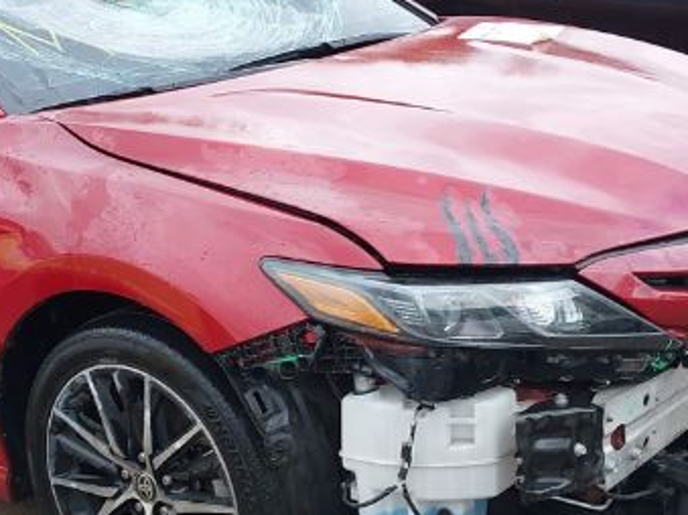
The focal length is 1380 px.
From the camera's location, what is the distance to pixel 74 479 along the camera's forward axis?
308cm

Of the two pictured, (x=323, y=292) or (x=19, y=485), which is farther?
(x=19, y=485)

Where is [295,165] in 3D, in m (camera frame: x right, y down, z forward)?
(-0.10, -0.18, 2.77)

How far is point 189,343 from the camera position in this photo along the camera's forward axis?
280 centimetres

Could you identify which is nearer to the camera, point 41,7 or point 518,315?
point 518,315

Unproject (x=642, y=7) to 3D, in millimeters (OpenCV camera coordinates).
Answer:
(1303, -1100, 6257)

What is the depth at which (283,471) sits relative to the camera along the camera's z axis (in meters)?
2.66

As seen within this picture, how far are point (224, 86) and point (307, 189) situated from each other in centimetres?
65

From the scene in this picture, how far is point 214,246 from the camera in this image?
2683 mm

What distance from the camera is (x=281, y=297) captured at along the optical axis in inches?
102

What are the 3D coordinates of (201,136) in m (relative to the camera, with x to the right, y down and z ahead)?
(-0.30, -0.25, 2.90)

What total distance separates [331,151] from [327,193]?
159 mm

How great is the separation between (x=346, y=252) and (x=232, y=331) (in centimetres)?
27

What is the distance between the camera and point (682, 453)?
2885 mm

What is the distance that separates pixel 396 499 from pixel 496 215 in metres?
0.56

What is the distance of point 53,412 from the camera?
3.04 m

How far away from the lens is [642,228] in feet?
8.72

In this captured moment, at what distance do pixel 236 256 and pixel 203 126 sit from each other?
1.36 ft

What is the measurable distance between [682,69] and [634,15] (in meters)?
2.71

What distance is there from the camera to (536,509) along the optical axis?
2.70 metres
